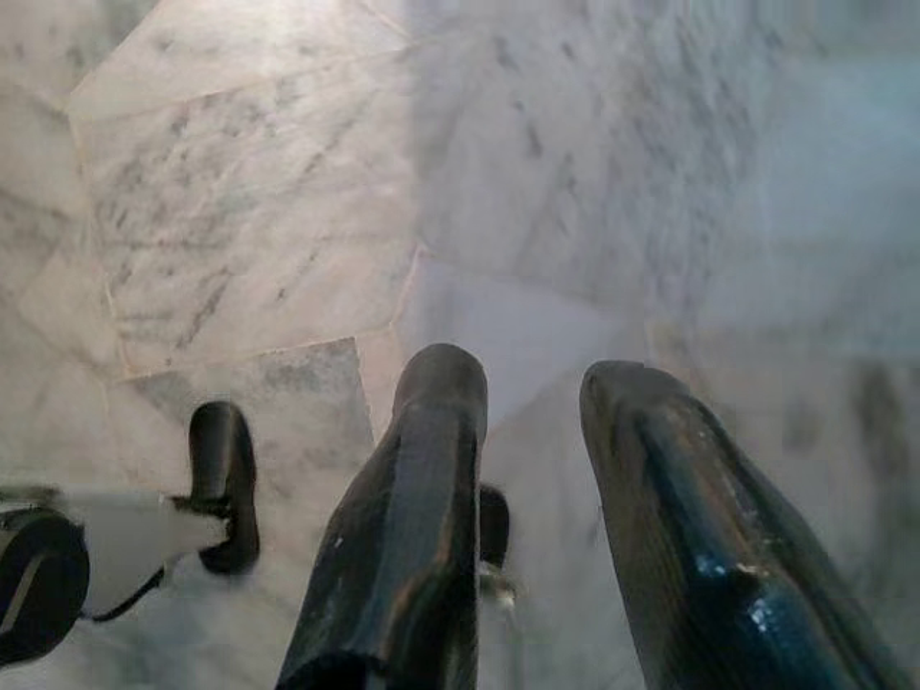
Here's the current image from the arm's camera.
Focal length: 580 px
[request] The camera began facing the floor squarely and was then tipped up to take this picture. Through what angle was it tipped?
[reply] About 5°
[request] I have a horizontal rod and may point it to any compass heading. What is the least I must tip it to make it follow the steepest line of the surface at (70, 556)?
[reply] About 86°
